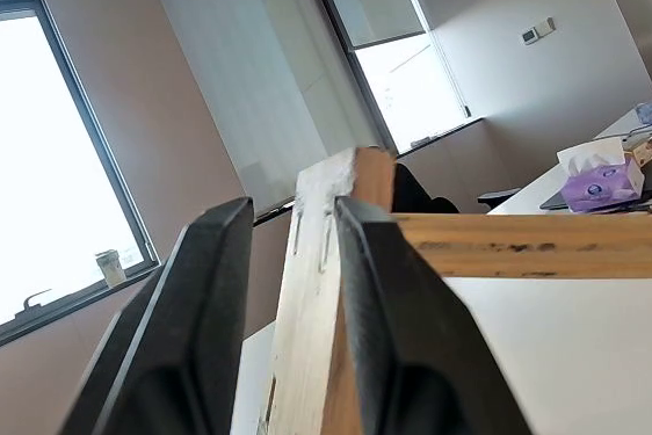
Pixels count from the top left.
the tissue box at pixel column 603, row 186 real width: 80 mm
